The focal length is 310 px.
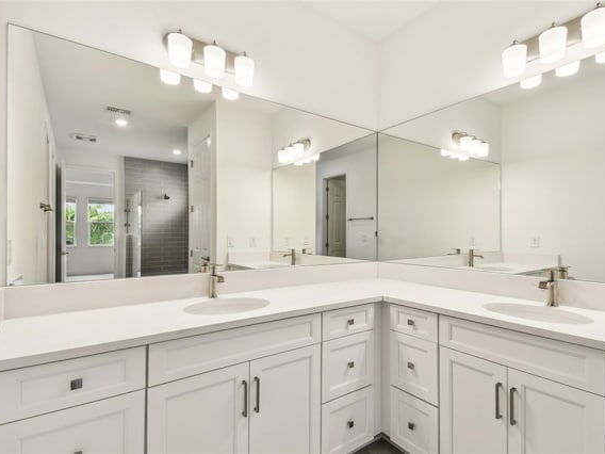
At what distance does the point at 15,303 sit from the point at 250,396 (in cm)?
101

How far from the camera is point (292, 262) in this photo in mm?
2080

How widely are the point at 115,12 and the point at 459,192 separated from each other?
2.16 meters

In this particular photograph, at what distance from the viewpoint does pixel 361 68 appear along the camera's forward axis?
2.46 meters

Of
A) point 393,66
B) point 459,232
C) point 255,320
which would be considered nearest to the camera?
point 255,320

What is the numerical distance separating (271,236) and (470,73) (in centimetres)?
164

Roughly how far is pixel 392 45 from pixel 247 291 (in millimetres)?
2184

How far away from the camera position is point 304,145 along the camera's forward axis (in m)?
2.18

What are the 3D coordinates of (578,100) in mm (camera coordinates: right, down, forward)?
(1333, -608, 1440)

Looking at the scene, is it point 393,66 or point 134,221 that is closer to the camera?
point 134,221

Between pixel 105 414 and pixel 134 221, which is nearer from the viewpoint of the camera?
pixel 105 414

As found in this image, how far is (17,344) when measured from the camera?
0.97m

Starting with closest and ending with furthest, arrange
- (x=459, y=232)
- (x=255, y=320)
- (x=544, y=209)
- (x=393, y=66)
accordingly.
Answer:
(x=255, y=320)
(x=544, y=209)
(x=459, y=232)
(x=393, y=66)

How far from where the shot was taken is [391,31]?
2402 mm

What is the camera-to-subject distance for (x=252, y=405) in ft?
4.16

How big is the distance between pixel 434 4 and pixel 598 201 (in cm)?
167

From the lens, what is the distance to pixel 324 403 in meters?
1.48

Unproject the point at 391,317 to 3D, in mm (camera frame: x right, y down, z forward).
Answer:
(492, 496, 1683)

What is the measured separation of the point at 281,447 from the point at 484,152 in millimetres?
1933

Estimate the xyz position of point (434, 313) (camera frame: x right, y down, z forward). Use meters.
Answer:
(0.64, 0.42, 1.47)

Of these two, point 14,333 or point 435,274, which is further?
point 435,274

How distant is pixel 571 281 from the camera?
1425mm

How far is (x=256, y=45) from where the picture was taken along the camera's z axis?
76.0 inches
